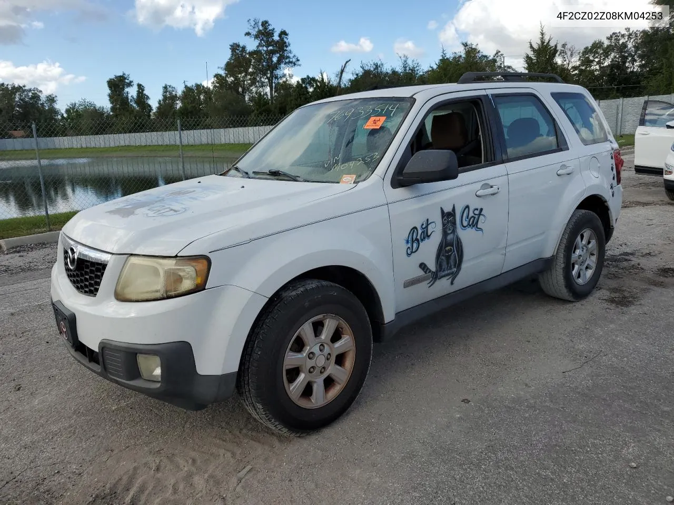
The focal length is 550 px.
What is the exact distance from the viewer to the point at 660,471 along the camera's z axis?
2.59 meters

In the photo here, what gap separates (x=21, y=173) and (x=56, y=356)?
827 inches

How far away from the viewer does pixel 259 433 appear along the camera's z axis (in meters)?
3.07

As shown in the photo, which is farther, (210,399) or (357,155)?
(357,155)

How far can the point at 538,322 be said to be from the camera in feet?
14.8

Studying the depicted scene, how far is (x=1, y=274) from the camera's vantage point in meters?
6.56

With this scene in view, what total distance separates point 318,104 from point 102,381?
253 cm

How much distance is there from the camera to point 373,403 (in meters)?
3.34

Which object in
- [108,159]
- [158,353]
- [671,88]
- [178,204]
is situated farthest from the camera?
[671,88]

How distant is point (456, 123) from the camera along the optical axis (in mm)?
4047

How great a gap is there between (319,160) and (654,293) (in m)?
3.46

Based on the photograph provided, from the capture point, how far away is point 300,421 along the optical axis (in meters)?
2.90

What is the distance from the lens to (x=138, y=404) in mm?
3441

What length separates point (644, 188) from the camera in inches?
444

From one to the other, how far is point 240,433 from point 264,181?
5.12 ft

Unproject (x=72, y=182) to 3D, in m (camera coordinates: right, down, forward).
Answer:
(-9.58, -2.54, 20.06)

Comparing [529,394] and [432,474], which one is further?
[529,394]

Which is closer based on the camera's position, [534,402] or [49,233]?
[534,402]

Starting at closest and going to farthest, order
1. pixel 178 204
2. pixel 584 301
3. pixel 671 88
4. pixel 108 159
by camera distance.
pixel 178 204 → pixel 584 301 → pixel 108 159 → pixel 671 88

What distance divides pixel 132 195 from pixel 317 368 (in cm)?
172

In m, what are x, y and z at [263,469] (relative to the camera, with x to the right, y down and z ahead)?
(-0.36, 1.07, 2.73)

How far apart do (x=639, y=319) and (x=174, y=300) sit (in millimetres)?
3752

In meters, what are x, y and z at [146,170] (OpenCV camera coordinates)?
(-5.74, -2.48, 16.70)
